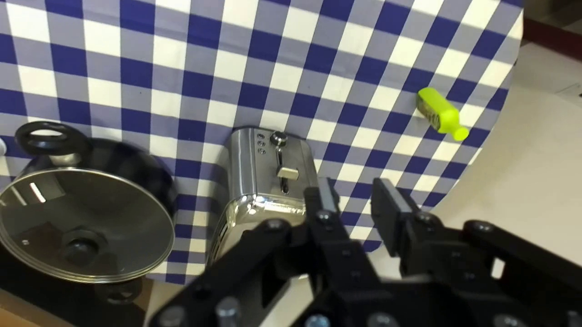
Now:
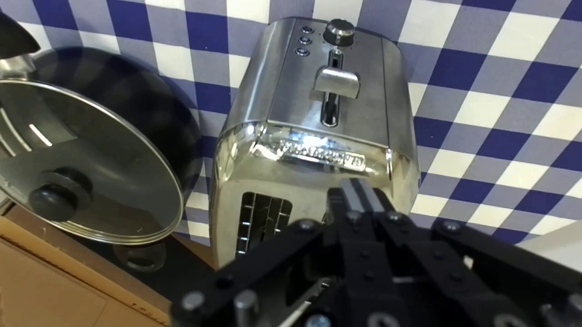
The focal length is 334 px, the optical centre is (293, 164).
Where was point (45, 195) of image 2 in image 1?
[77, 247]
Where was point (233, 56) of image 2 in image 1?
[207, 143]
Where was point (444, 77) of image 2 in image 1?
[330, 156]
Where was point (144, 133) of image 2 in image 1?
[155, 197]
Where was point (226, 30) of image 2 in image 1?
[204, 129]
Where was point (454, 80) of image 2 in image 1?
[335, 157]
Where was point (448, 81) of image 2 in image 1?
[332, 158]
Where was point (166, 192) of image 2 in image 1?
[150, 237]
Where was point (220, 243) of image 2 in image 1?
hidden
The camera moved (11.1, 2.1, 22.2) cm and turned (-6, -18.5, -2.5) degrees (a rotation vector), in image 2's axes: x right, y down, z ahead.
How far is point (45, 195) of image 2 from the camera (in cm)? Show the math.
Same point in image 1: (77, 247)
Lens distortion: small
Without the rotation = (77, 247) rotated by (6, 18.5, 2.5) degrees = (208, 196)
Disparity in x = 208 - 45 = 163 px
Pixels from centre = 208 - 293 = -85 px
Depth = (focal length * move right - pixels from centre * move ahead) / disparity = (334 * 11.1 - (-85) * 22.2) / 163 = (3707.4 - (-1887)) / 163 = 5594.4 / 163 = 34.3 cm
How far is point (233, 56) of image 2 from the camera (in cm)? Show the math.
Same point in image 1: (207, 143)
Lens distortion: small
Without the rotation = (207, 143) rotated by (6, 18.5, 2.5) degrees = (318, 107)
Disparity in x = 318 - 233 = 85 px
Pixels from centre = 318 - 293 = 25 px
Depth = (focal length * move right - pixels from centre * move ahead) / disparity = (334 * 11.1 - 25 * 22.2) / 85 = (3707.4 - 555) / 85 = 3152.4 / 85 = 37.1 cm
